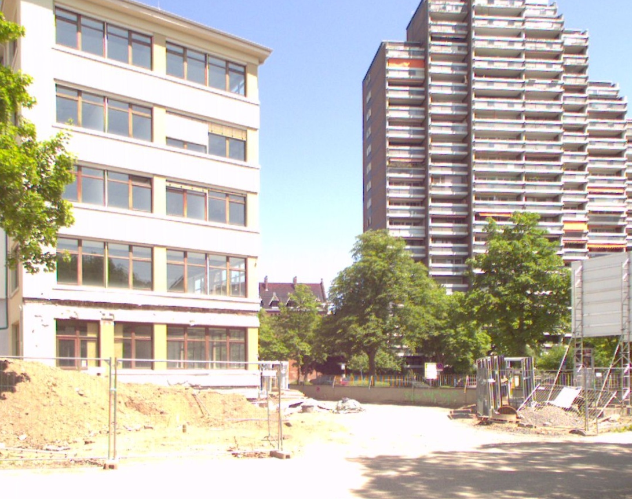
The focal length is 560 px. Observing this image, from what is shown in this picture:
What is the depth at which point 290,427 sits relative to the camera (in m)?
18.3

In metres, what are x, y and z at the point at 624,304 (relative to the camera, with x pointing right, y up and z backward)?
(12.95, -2.46, -25.26)

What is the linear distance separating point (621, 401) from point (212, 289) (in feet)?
82.1

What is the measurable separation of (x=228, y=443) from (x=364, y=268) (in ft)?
98.4

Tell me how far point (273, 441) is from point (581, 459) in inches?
278

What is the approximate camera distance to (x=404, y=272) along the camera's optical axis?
44.3 metres

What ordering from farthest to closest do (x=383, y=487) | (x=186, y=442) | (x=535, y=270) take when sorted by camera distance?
(x=535, y=270)
(x=186, y=442)
(x=383, y=487)

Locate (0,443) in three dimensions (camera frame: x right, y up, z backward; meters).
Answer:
(-6.91, -4.07, -11.09)

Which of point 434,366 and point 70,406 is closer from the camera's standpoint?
point 70,406

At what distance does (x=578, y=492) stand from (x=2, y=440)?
11.9 metres

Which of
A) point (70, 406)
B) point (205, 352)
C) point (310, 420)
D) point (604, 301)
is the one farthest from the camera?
point (205, 352)

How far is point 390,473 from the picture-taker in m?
9.14

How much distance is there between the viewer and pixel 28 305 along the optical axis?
26.3 metres

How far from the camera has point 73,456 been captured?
414 inches

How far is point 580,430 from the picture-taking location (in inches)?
659

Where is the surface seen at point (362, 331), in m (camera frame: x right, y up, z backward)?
(3.35, -6.08, -41.84)

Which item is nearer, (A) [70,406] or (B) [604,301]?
(A) [70,406]

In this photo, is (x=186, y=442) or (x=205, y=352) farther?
(x=205, y=352)

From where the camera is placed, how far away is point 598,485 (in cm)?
813

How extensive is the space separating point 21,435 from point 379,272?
3610 cm

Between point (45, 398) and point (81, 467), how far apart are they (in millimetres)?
5901

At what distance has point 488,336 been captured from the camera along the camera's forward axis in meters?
60.0

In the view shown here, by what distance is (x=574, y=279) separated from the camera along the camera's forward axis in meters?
27.5
